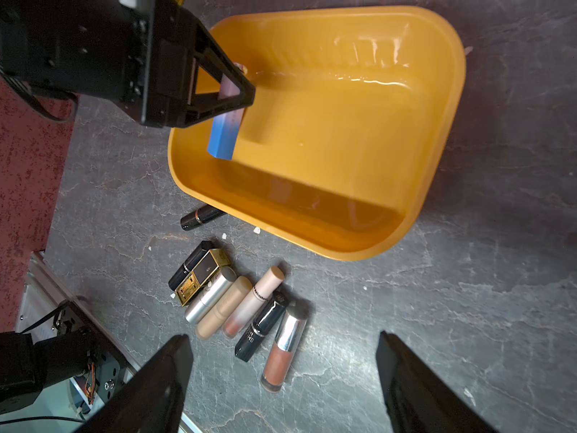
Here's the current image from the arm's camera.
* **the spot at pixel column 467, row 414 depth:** 6.4 cm
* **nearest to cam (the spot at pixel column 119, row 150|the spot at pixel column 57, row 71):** the spot at pixel column 57, row 71
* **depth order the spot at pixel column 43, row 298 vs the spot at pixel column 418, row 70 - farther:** the spot at pixel column 43, row 298
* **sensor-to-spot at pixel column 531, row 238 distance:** 17.7 cm
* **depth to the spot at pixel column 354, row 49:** 20.3 cm
